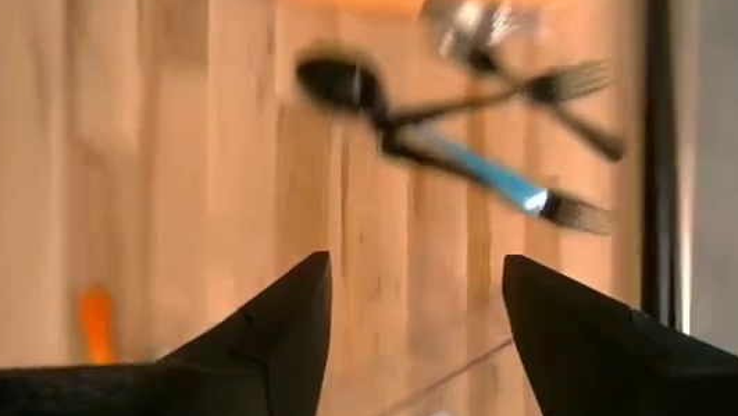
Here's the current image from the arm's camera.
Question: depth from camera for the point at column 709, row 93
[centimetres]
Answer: 35.4 centimetres.

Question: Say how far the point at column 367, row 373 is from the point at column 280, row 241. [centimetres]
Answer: 10.9 centimetres.

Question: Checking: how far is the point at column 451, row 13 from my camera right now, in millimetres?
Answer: 312 millimetres.

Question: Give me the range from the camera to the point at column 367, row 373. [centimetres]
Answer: 31.4 centimetres.

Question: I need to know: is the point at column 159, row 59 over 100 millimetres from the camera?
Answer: Yes.

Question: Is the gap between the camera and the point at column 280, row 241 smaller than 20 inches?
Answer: Yes.

